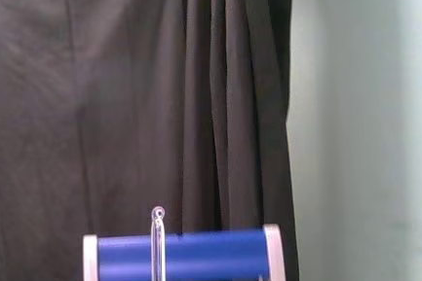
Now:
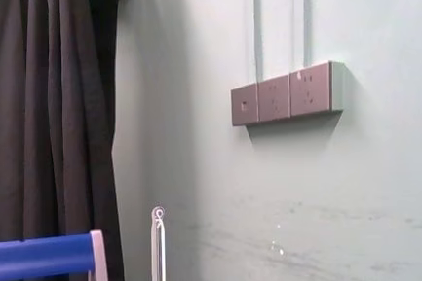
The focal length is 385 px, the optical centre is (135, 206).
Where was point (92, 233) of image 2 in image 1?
[265, 229]
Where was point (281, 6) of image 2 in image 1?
out of view
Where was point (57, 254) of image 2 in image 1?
[222, 254]
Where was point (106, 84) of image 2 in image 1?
[280, 51]
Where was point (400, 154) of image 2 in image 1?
out of view
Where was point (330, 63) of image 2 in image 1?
out of view
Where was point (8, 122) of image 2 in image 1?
[167, 107]
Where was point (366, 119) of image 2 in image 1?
out of view
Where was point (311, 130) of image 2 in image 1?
out of view
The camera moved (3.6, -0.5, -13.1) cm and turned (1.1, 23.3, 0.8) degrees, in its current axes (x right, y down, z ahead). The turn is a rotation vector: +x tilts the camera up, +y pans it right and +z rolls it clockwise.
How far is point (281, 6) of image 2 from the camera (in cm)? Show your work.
In image 1: out of view, so can't triangulate
Depth ≈ 79.1 cm
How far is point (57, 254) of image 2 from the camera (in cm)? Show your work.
In image 1: (222, 254)
Lens distortion: small
Corrected for the turn = (222, 254) rotated by (-1.1, -23.3, -0.8) degrees = (64, 261)
Shift in x = 64 - 57 = 7 px, too small to triangulate
Depth ≈ 71.2 cm
